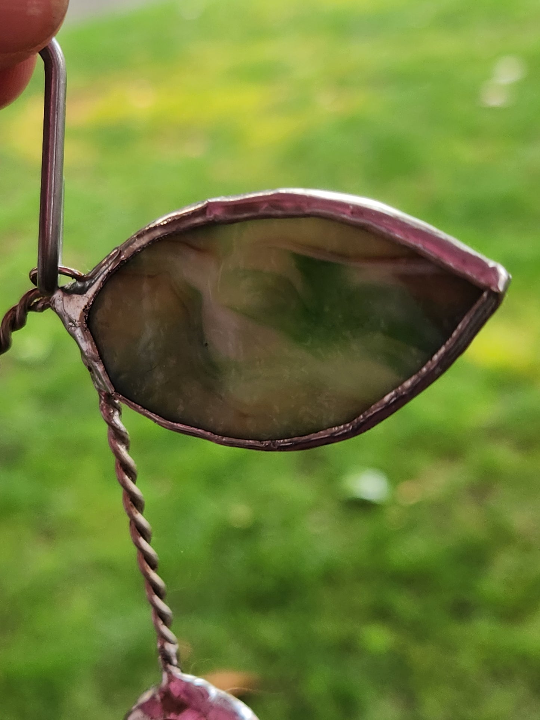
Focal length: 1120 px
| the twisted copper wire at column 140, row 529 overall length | 1.3 inches |
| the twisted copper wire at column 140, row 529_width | 0.1 inches |
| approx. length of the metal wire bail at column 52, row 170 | 1.1 inches |
